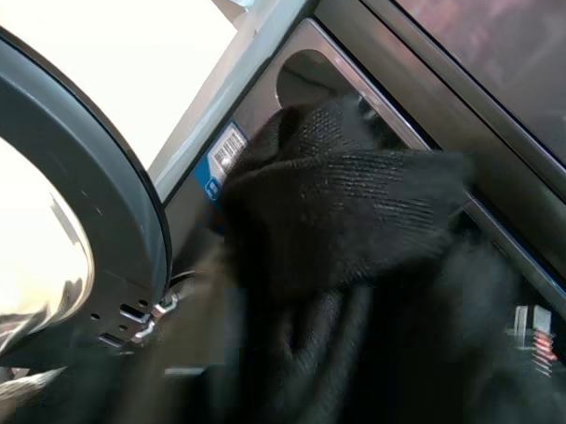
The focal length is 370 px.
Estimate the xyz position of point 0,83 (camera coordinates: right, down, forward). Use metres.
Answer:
(-0.157, -0.072, 0.201)

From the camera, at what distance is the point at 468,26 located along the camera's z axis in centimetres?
21.7

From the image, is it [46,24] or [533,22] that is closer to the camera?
[533,22]

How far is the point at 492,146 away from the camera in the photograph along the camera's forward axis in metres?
0.22

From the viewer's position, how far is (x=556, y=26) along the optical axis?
196 mm

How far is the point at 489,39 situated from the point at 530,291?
15.3 cm

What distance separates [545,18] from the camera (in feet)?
0.65

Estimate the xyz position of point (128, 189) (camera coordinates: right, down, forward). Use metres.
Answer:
(-0.109, -0.016, 0.257)

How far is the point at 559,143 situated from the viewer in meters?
0.20

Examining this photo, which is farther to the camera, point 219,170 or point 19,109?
point 219,170

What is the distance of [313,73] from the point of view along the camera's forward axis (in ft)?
0.90

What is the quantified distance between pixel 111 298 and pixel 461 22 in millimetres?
295

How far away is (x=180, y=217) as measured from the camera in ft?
1.20

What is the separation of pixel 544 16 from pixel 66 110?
0.913ft

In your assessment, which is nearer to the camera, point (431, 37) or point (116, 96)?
point (431, 37)

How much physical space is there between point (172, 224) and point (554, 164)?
1.040ft

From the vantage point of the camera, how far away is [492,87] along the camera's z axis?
8.46 inches

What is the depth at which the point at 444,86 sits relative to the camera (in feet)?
0.75

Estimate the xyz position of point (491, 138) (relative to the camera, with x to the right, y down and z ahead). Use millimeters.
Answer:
(126, -45, 220)

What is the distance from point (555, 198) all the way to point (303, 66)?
18.8 cm

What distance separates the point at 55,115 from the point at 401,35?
22.2cm
